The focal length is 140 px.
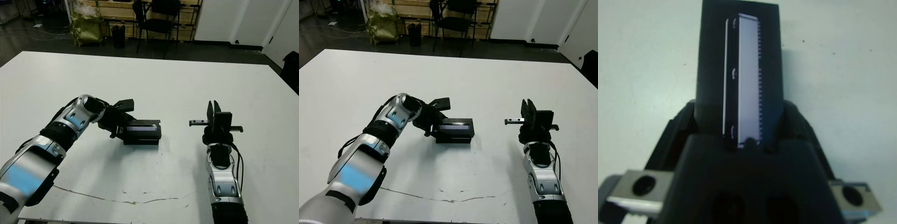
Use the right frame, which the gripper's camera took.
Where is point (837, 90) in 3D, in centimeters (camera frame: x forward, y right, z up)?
(12.5, 8.8, 2.1)

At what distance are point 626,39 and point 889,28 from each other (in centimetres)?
27.9

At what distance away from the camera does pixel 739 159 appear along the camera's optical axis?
2.03 inches

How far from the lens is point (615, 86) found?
0.469ft

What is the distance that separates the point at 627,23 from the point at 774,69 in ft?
0.599

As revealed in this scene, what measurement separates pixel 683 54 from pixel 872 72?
184 mm

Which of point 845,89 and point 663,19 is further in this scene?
point 663,19

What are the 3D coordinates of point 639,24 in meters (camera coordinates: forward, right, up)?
(0.153, -0.114, 0.101)

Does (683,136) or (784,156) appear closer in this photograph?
(784,156)

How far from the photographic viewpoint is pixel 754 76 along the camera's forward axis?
0.287ft

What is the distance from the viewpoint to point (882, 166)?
11.3 cm

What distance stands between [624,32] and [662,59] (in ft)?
0.209

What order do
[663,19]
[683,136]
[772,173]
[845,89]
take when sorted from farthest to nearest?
[663,19], [845,89], [683,136], [772,173]

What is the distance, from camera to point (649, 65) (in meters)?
0.144

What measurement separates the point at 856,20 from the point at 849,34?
1.9 cm

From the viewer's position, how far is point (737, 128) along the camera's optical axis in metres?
0.081

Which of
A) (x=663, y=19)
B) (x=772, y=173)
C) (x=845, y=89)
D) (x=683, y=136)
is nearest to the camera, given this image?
(x=772, y=173)

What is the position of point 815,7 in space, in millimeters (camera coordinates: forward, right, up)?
(138, 77, 107)

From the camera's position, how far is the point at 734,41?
90mm

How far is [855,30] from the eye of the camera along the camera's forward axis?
0.431 ft

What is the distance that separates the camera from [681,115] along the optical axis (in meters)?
0.086

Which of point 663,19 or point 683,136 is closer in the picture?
point 683,136

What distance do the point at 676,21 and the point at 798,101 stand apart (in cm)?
15.3
